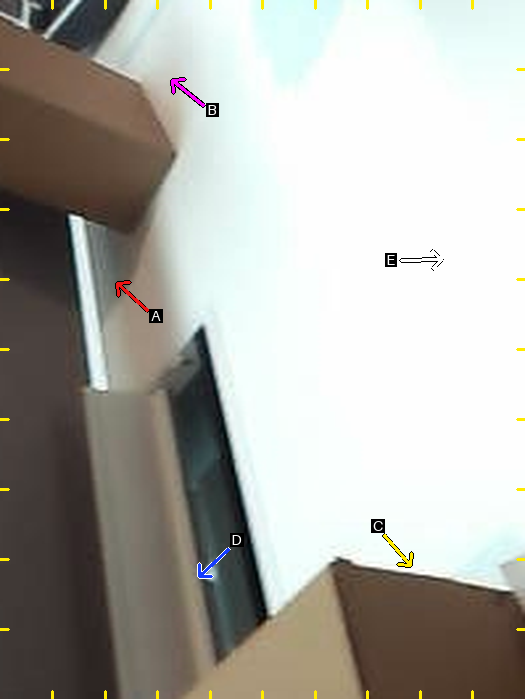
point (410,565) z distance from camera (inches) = 26.9
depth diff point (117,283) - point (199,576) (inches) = 10.6
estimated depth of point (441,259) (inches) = 29.0
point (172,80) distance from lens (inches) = 46.1
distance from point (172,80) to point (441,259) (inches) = 20.4
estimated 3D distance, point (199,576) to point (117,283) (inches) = 14.2
